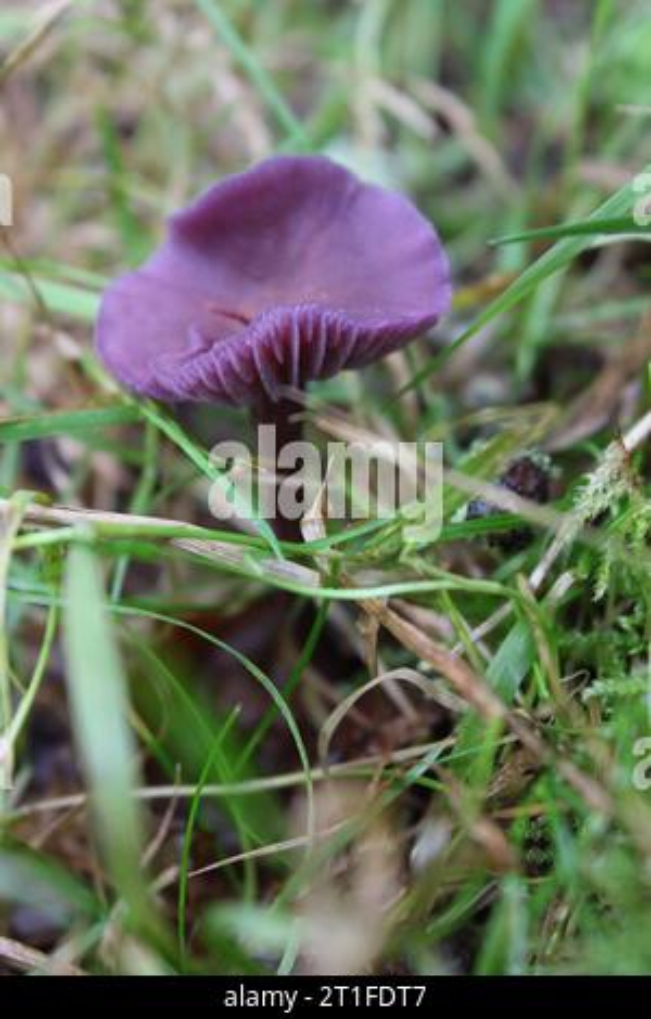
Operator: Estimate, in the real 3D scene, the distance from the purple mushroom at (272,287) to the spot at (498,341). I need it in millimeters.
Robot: 42mm or so.
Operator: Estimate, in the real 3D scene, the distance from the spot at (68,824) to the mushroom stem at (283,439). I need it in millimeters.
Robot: 49mm or so.
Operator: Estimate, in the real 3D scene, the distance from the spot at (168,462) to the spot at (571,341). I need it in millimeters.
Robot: 54mm or so.
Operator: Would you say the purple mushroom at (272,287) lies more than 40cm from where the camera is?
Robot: No.
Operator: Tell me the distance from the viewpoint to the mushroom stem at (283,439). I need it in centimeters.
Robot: I'd say 19.0cm.
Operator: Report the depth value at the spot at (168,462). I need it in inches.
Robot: Approximately 8.1in.
